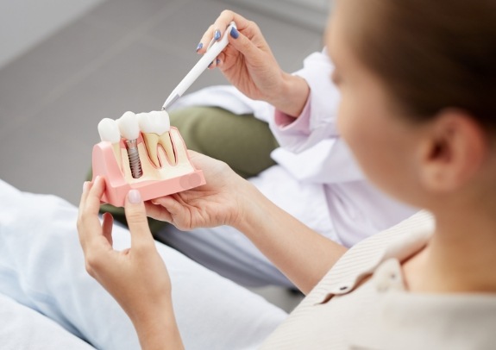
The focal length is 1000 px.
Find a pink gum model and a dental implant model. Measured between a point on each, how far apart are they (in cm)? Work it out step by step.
Pink gum model: pixel (147, 179), depth ≈ 83.2 cm
Dental implant model: pixel (142, 158), depth ≈ 84.7 cm
Difference in the image plane ≈ 1.9 cm
Depth difference = 84.7 - 83.2 = 1.5 cm
Straight-line distance = √(difference in the image plane² + depth difference²) = √(1.9² + 1.5²) = 2.4 cm
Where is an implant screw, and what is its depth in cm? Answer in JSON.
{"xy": [134, 158], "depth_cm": 83.3}
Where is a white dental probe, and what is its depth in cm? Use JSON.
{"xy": [199, 66], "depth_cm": 87.6}
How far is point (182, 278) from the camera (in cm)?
94.6
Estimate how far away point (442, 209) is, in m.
0.606
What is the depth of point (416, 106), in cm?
57.0
